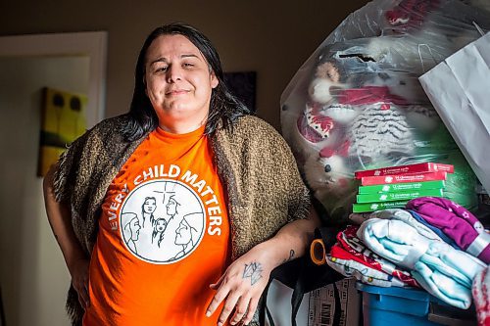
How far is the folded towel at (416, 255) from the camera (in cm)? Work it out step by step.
Edges: (358, 229), (472, 286)
True size: about 21.9 cm
Apparent size = sqrt((472 - 358)^2 + (286 - 229)^2) = 127 px
Focal length: about 560 px
Distance = focal length * true size / apparent size = 560 * 21.9 / 127 = 96.6 cm
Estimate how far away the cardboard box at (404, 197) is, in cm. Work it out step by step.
Edges: (356, 199), (443, 192)
True size: about 18.0 cm
Apparent size = sqrt((443 - 356)^2 + (199 - 192)^2) = 87 px
Distance = focal length * true size / apparent size = 560 * 18.0 / 87 = 115.9 cm
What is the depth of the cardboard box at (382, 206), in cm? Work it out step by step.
Edges: (352, 208), (405, 205)
True size: about 11.2 cm
Apparent size = sqrt((405 - 352)^2 + (208 - 205)^2) = 53 px
Distance = focal length * true size / apparent size = 560 * 11.2 / 53 = 118.3 cm
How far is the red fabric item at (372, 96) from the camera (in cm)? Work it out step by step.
Edges: (337, 98), (404, 99)
True size: about 15.5 cm
Apparent size = sqrt((404 - 337)^2 + (99 - 98)^2) = 67 px
Distance = focal length * true size / apparent size = 560 * 15.5 / 67 = 129.6 cm
